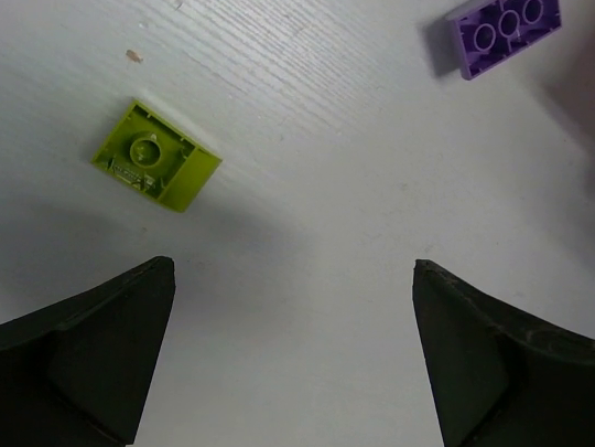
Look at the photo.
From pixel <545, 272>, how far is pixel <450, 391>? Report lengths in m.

about 0.261 meters

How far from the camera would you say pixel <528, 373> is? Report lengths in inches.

about 2.7 inches

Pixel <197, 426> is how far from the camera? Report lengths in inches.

about 10.3 inches

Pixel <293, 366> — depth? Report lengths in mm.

about 272 millimeters

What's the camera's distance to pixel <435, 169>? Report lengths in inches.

about 10.2 inches

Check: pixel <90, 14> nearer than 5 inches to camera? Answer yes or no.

no

